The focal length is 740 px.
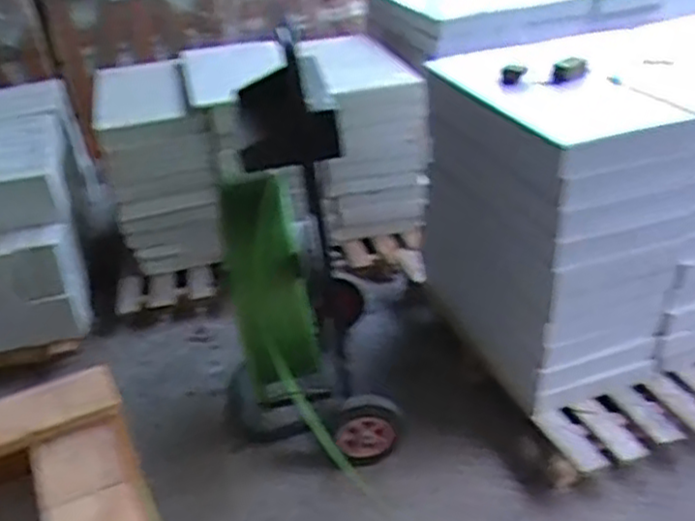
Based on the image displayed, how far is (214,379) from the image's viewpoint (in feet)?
7.79

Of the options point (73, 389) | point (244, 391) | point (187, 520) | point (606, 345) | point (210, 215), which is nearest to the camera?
point (73, 389)

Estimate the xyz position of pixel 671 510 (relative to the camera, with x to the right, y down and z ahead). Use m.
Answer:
(0.727, 0.562, 1.662)

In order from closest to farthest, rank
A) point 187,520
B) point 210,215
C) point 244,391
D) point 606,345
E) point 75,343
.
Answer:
1. point 187,520
2. point 606,345
3. point 244,391
4. point 75,343
5. point 210,215

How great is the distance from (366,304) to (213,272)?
671 mm

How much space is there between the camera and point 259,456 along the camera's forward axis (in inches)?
74.03

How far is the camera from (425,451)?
6.072 ft

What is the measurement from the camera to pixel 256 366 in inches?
66.81

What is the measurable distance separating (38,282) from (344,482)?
116.7 centimetres

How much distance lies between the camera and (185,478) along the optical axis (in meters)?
1.77

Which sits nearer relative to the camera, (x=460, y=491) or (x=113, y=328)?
(x=460, y=491)

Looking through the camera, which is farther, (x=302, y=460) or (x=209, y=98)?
(x=209, y=98)

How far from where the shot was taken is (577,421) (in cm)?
176.7

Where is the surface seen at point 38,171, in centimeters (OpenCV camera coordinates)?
(-94.4, -27.0, 225.8)

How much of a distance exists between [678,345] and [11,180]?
197.5 centimetres

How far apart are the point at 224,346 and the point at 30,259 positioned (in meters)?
0.65

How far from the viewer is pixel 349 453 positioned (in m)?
1.80

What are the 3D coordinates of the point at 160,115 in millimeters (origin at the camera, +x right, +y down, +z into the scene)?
(-669, -517, 2641)

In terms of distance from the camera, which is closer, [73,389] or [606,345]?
[73,389]

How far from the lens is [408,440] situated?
1.87m

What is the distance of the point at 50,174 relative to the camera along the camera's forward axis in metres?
2.31

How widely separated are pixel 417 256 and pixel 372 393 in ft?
2.61

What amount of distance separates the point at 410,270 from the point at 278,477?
0.99m
